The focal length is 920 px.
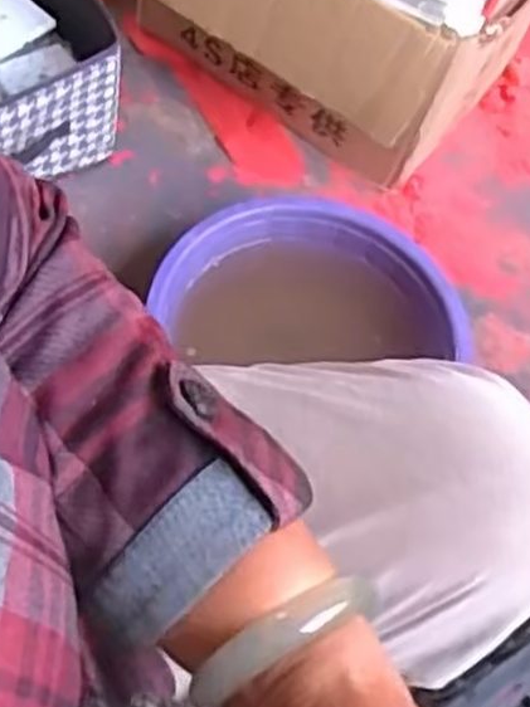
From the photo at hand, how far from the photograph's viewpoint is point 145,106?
1.074m

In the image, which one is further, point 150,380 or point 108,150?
point 108,150

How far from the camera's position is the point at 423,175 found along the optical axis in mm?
1086

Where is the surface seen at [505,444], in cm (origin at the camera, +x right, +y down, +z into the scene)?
(10.5, 3.9, 43.5)

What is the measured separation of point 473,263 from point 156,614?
2.580 ft

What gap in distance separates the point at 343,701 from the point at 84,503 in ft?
0.346

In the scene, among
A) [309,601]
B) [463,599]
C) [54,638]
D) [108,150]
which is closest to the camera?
[54,638]

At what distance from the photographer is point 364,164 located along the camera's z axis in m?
1.071

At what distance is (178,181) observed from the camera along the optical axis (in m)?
1.040

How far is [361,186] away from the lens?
107.2cm

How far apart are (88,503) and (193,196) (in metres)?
0.742

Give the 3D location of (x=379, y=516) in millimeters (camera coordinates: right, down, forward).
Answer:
(49, 71, 431)

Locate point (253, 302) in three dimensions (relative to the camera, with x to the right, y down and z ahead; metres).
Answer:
(-0.013, -0.053, 0.941)

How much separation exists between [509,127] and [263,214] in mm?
394

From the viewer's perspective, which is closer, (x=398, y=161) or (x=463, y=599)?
(x=463, y=599)

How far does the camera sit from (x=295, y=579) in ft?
1.060

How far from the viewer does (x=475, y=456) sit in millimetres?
432

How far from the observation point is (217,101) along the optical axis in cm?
110.6

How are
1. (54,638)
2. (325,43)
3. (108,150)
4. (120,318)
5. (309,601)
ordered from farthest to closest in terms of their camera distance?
(108,150), (325,43), (120,318), (309,601), (54,638)

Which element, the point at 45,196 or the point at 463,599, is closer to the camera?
the point at 45,196

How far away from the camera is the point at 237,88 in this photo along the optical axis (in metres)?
1.089

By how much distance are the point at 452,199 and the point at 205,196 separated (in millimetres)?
286
